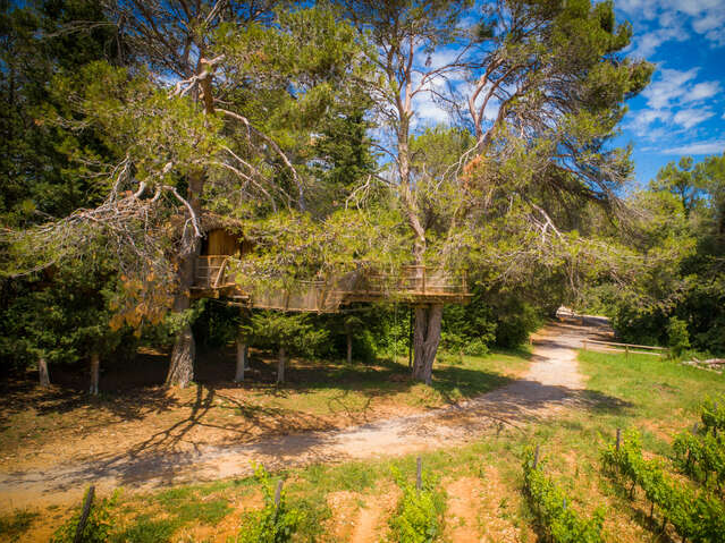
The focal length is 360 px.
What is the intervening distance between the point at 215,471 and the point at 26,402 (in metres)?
7.57

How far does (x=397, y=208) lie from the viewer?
15.1 metres

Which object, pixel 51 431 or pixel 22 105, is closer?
pixel 51 431

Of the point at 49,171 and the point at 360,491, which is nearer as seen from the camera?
the point at 360,491

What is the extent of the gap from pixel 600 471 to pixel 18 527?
1190 cm

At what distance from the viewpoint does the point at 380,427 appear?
11.6m

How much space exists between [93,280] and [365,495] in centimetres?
996

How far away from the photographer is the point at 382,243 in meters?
10.5

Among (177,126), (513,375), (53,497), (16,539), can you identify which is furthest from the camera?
(513,375)

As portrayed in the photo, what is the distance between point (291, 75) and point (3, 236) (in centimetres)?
877

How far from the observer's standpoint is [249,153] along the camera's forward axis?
14.8 metres

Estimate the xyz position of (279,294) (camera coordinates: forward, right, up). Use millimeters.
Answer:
(12379, -2846, -784)

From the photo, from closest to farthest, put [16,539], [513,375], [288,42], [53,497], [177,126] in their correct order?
[16,539]
[53,497]
[177,126]
[288,42]
[513,375]

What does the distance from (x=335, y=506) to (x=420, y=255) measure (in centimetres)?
950

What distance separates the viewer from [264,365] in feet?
62.4

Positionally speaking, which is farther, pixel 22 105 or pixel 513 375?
pixel 513 375

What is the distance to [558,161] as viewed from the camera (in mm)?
13754

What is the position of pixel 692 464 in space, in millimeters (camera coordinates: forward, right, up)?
(8909, 8160, -4769)

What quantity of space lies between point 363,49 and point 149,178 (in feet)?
30.6

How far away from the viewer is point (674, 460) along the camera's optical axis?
30.5ft

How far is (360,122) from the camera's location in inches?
863

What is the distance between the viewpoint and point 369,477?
26.8 ft

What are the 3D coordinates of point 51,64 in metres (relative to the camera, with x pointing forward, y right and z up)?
(12.55, -10.84, 7.24)
